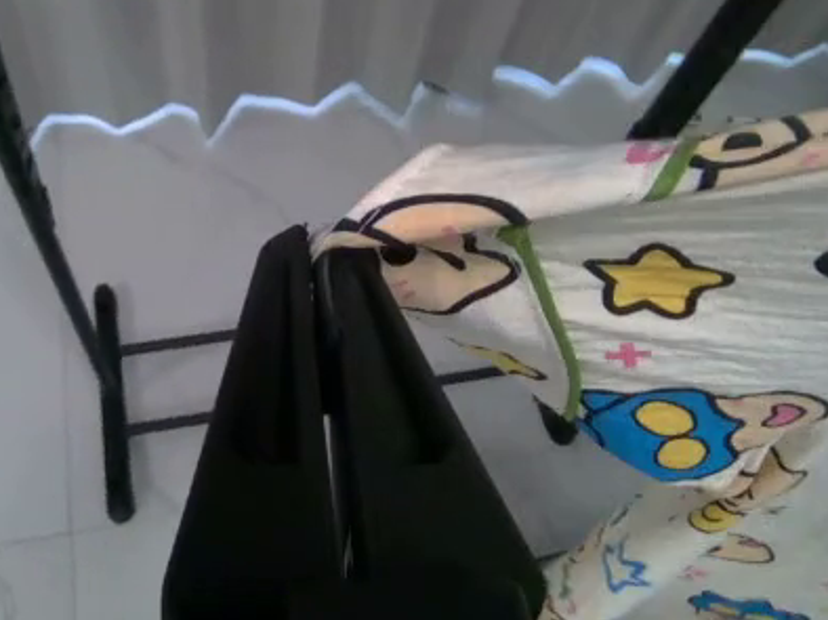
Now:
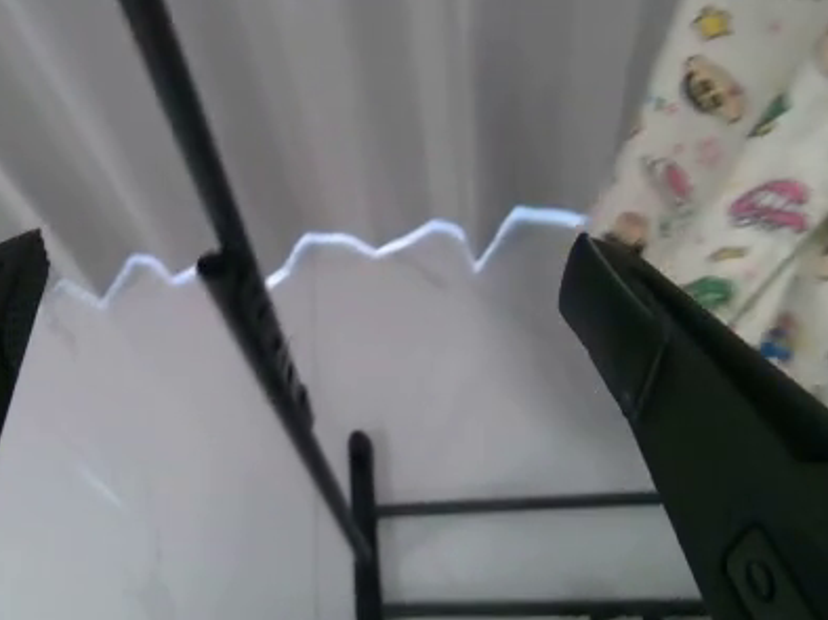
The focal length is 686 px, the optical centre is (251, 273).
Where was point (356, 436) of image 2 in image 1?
[102, 288]
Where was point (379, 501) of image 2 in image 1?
[123, 342]
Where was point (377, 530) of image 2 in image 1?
[121, 366]
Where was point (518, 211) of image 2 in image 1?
[244, 98]
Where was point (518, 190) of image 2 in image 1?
[242, 75]
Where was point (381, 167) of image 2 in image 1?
[121, 45]
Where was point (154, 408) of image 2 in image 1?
out of view
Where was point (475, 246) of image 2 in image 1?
[208, 127]
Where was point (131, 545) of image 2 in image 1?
out of view
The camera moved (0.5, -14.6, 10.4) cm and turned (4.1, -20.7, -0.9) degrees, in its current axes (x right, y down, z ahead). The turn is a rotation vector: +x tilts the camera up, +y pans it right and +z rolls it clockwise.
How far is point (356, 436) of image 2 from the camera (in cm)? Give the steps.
Same point in image 1: (102, 288)
Lens distortion: small
With the camera's turn undone = (102, 288) rotated by (-4.1, 20.7, 0.9) degrees = (352, 337)
Parallax in y = 337 − 436 = -99 px
Pixels from centre = 337 − 273 = 64 px
Depth = (focal length × move down − pixels from centre × move ahead) / parallax = (686 × (-14.6) − 64 × 10.4) / (-99) = (-10015.6 − 665.6) / (-99) = -10681.2 / (-99) = 107.9 cm
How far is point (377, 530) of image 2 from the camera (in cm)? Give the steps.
Same point in image 1: (121, 366)
Lens distortion: small
With the camera's turn undone = (121, 366) rotated by (-4.1, 20.7, 0.9) degrees = (370, 417)
Parallax in y = 417 − 530 = -113 px
Pixels from centre = 417 − 273 = 144 px
Depth = (focal length × move down − pixels from centre × move ahead) / parallax = (686 × (-14.6) − 144 × 10.4) / (-113) = (-10015.6 − 1497.6) / (-113) = -11513.2 / (-113) = 101.9 cm
